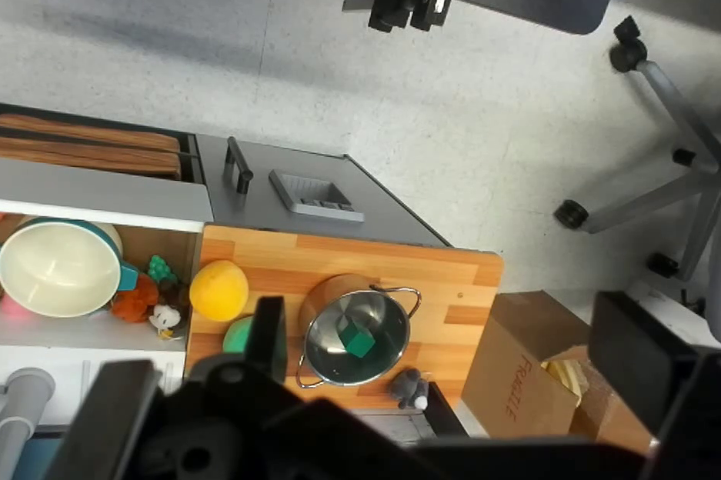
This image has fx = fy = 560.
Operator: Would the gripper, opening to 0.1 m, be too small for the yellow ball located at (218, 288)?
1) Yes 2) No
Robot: 2
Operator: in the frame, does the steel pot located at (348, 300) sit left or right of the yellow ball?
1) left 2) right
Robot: 2
